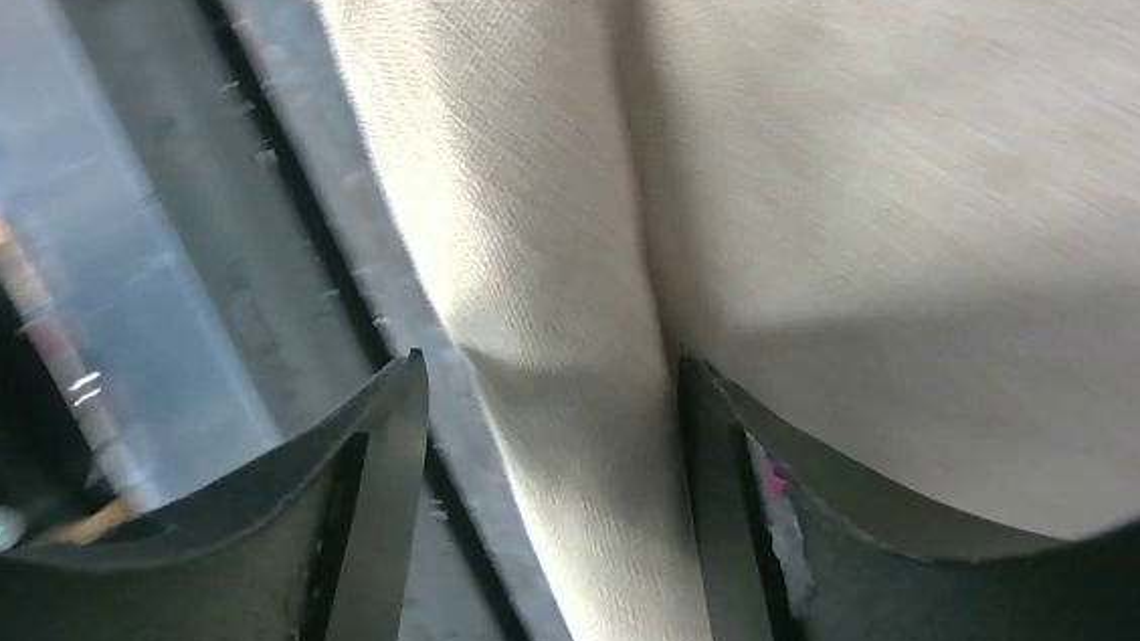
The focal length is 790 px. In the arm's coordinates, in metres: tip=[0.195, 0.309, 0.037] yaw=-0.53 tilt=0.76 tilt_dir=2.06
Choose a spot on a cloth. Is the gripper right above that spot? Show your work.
Cloth: pixel (805, 83)
Spot straight below the gripper: (552, 377)
Offset right in the picture ~ 0.032 m
Offset up in the picture ~ 0.056 m
Picture right, in the arm's axes = (cos(yaw), sin(yaw)) = (cos(-0.53), sin(-0.53)) = (0.863, -0.506)
Picture up, in the arm's axes = (-sin(yaw), cos(yaw)) = (0.506, 0.863)
Move = offset right * picture right + offset up * picture up = 0.032 * (0.863, -0.506) + 0.056 * (0.506, 0.863) = (0.056, 0.032) m
Target = tip + move = (0.195, 0.309) + (0.056, 0.032) = (0.251, 0.341) m
Length of the move = sqrt(0.056**2 + 0.032**2) = 0.064 m
Lined up (within 0.02 m)? 0.064 >= 0.02, so no
